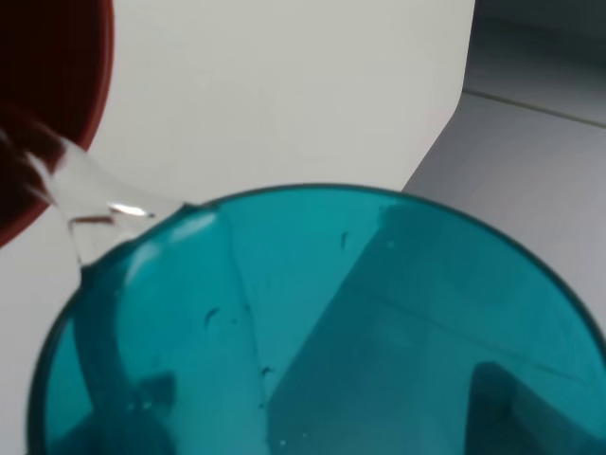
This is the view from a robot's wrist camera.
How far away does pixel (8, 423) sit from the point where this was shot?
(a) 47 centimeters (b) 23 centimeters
b

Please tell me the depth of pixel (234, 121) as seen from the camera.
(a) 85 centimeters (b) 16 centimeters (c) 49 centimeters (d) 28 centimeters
d

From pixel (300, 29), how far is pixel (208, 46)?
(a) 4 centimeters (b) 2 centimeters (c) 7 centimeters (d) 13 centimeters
c

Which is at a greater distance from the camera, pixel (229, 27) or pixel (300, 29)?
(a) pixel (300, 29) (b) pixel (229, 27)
a

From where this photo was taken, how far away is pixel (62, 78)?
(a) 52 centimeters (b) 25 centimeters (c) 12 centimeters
c

